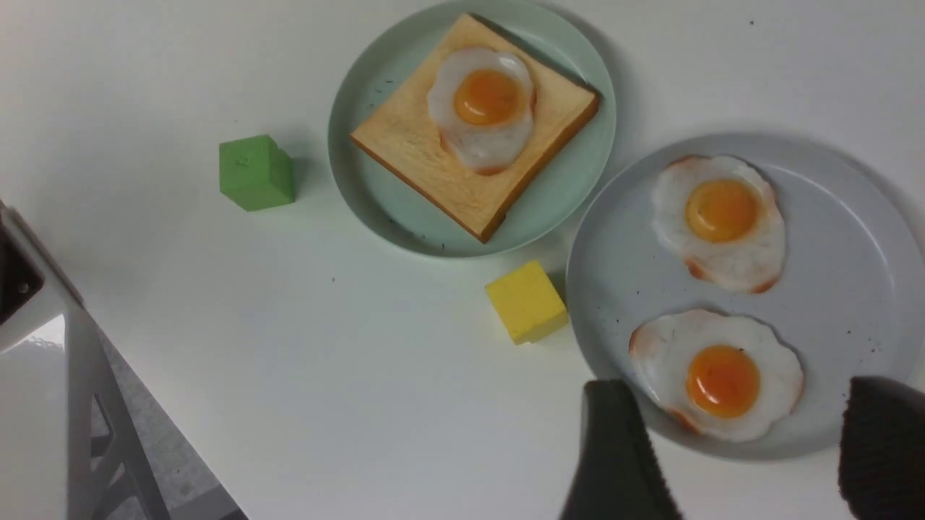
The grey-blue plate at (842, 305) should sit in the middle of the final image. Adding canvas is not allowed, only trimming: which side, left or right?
Left

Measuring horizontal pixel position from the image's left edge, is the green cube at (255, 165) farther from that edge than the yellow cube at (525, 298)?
No

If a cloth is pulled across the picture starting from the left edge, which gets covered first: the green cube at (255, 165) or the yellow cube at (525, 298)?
The green cube

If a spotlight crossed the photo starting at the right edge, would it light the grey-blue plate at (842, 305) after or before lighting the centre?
Before

